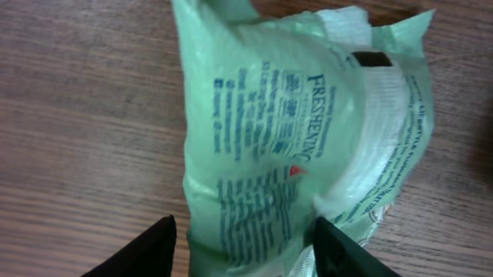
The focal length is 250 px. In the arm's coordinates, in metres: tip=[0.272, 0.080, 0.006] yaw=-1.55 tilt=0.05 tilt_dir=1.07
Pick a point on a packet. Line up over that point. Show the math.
Packet: pixel (309, 98)
Spot straight below the gripper: (243, 229)
Offset right in the image ≈ 0.019 m
Offset up in the image ≈ 0.052 m
Image right, in the arm's axes = (cos(yaw), sin(yaw)) = (cos(-1.55), sin(-1.55)) = (0.021, -1.000)
Image up, in the arm's axes = (-sin(yaw), cos(yaw)) = (1.000, 0.021)
Move = offset right · image right + offset up · image up = 0.019 · (0.021, -1.000) + 0.052 · (1.000, 0.021) = (0.052, -0.018) m
Goal = tip + move = (0.272, 0.080) + (0.052, -0.018) = (0.324, 0.062) m
Distance to move = √(0.052² + (-0.018)²) = 0.055 m
Lined up before the move (within 0.02 m)? 0.055 ≥ 0.02, so no
